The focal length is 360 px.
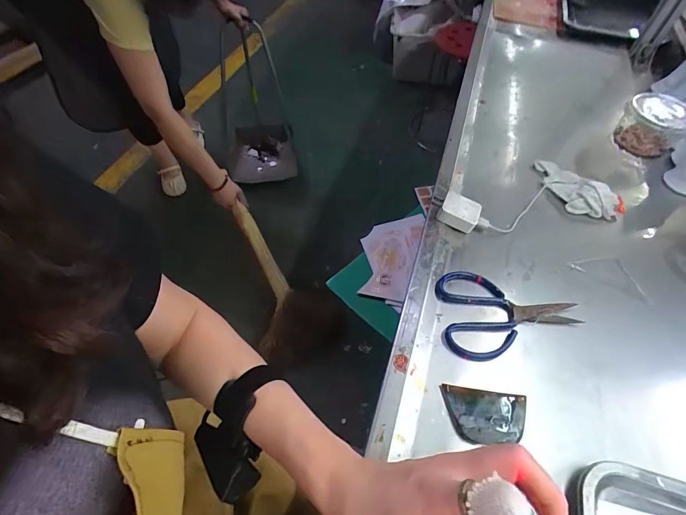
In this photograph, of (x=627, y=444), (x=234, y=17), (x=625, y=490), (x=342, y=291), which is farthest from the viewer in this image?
(x=234, y=17)

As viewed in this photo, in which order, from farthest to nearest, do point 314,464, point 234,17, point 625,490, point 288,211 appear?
point 288,211
point 234,17
point 625,490
point 314,464

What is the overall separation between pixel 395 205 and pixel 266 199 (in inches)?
24.41

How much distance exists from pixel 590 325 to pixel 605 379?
0.07 m

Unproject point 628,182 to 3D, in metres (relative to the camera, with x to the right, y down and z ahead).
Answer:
(0.581, -0.153, 0.735)

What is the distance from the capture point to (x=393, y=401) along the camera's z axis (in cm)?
39.0

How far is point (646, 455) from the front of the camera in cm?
38.7

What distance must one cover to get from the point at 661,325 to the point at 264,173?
141.4cm

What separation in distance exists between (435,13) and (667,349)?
2262 mm

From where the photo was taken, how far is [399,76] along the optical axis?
2108mm

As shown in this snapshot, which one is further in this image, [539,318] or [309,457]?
[539,318]

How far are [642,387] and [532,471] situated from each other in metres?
0.32

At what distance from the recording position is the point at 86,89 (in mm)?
1107

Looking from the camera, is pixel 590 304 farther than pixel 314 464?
Yes

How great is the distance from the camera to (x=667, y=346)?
45.6 cm

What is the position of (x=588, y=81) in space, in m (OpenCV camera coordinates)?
(0.666, -0.478, 0.979)

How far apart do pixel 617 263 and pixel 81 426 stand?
24.98 inches

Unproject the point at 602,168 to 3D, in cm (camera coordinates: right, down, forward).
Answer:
(54.1, -18.4, 75.2)

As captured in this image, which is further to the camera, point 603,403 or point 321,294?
point 321,294

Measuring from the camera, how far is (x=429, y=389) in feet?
1.32

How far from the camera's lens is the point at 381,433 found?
1.220 feet

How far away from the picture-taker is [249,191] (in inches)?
58.54

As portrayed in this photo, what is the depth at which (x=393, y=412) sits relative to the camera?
38.3cm
